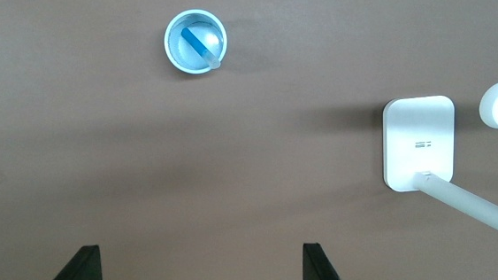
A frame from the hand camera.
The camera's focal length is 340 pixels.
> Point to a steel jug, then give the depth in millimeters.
not in view
